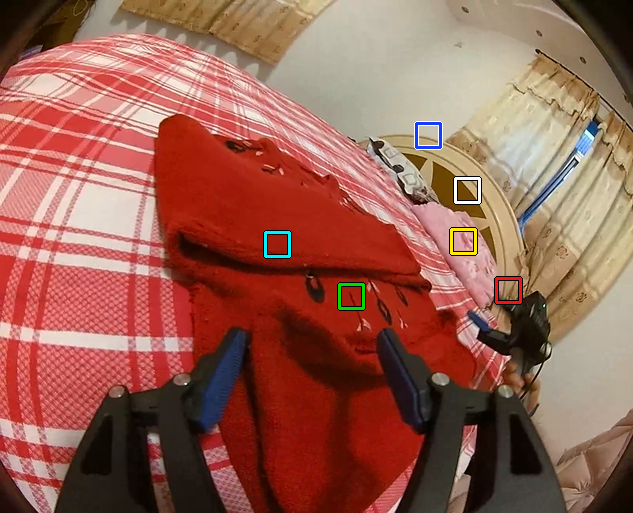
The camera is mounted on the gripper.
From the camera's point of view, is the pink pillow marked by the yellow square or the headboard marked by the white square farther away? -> the headboard
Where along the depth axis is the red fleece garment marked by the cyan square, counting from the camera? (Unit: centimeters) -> 16.7 centimeters
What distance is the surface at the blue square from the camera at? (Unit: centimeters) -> 147.0 centimeters
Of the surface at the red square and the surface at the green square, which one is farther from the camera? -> the surface at the red square
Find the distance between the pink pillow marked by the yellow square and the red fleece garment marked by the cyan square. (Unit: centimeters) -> 105.3 centimeters
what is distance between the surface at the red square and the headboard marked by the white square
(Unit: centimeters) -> 67.3 centimeters
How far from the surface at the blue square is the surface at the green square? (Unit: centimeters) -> 185.3 centimeters
